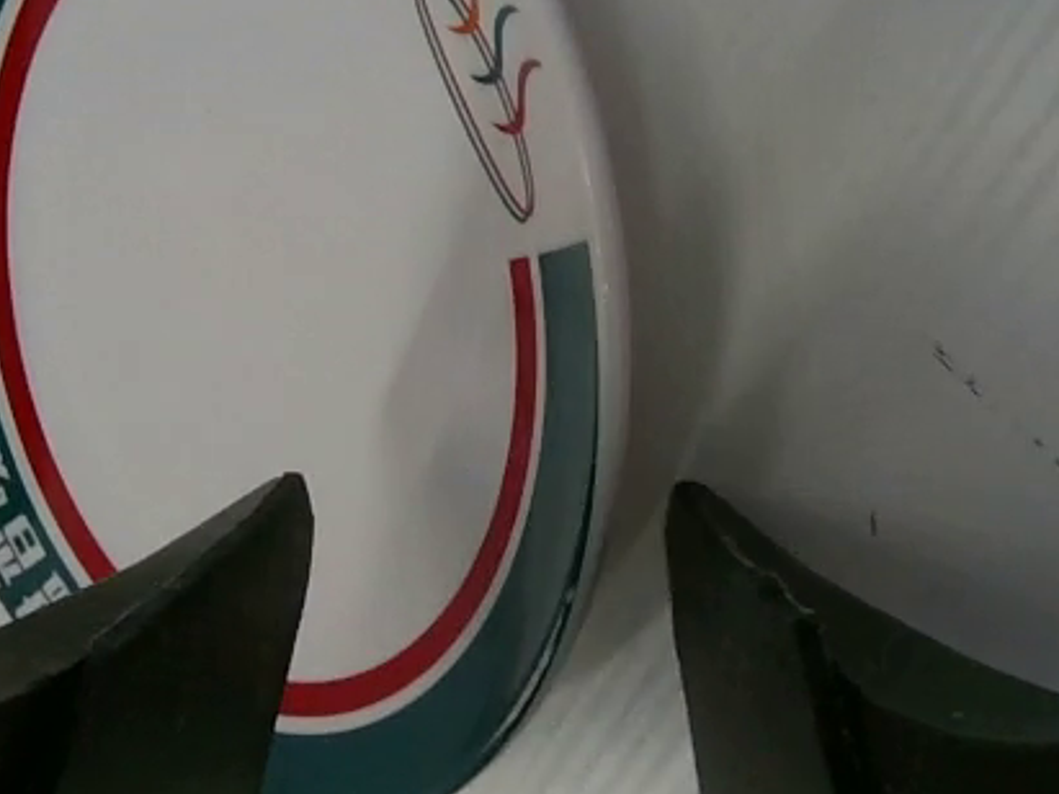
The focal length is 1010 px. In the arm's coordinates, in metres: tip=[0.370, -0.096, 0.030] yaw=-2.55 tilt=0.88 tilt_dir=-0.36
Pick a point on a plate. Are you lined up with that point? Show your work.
Plate: pixel (248, 176)
Where the gripper would land if lowered vertically: (514, 499)
Offset right in the image ~ -0.068 m
Offset up in the image ~ 0.047 m
Image right, in the arm's axes = (cos(yaw), sin(yaw)) = (cos(-2.55), sin(-2.55)) = (-0.830, -0.558)
Image up, in the arm's axes = (-sin(yaw), cos(yaw)) = (0.558, -0.830)
Move = offset right * image right + offset up * image up = -0.068 * (-0.830, -0.558) + 0.047 * (0.558, -0.830) = (0.083, -0.001) m
New position = tip + move = (0.370, -0.096) + (0.083, -0.001) = (0.453, -0.097) m
Length of the move = sqrt(0.083**2 + (-0.001)**2) = 0.083 m
Lined up (within 0.02 m)? 0.083 >= 0.02, so no
